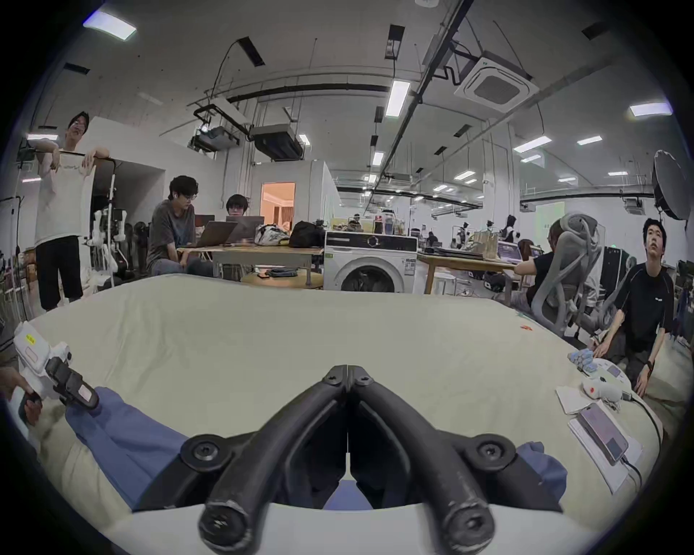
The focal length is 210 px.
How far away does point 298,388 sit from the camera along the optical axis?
1.028 feet

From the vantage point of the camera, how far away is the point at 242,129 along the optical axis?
3996 mm

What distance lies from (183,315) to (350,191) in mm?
8021

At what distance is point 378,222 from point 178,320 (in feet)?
4.83

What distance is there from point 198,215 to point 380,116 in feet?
21.23

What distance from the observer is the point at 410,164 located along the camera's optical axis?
7.65 meters

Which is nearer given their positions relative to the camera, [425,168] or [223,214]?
[223,214]

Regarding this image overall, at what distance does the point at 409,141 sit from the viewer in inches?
271.26

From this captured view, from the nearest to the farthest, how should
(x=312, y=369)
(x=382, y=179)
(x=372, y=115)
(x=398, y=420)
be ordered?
(x=398, y=420), (x=312, y=369), (x=372, y=115), (x=382, y=179)

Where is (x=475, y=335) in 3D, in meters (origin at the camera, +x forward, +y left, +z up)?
(0.531, -0.391, -0.175)

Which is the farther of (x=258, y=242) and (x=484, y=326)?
(x=258, y=242)

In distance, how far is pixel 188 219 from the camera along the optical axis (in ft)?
4.30

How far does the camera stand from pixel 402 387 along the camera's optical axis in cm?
32.9

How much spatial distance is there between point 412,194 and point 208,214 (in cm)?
713.4

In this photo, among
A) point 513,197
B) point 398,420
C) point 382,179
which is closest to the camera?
point 398,420

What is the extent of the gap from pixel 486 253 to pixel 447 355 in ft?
3.72

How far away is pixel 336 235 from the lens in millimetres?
1232

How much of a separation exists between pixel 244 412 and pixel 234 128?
6.60 m

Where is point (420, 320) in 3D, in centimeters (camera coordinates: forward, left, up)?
(65.6, -25.0, -14.5)

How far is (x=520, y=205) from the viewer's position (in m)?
4.70

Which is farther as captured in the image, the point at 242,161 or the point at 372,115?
the point at 372,115

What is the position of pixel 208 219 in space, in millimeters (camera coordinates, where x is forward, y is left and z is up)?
(4442, 3608, 1508)

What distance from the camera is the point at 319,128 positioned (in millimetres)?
6339
